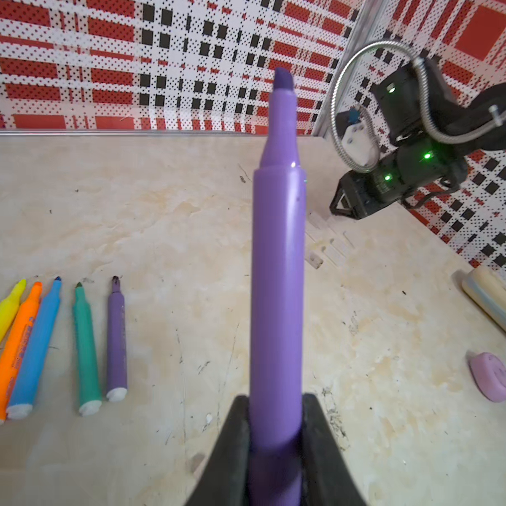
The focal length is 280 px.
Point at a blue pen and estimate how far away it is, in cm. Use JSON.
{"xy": [22, 399], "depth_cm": 20.9}
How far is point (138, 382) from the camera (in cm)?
25.4
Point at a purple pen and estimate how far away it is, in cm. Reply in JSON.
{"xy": [278, 220], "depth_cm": 6.6}
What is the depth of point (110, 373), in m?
0.243
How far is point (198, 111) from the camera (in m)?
0.632
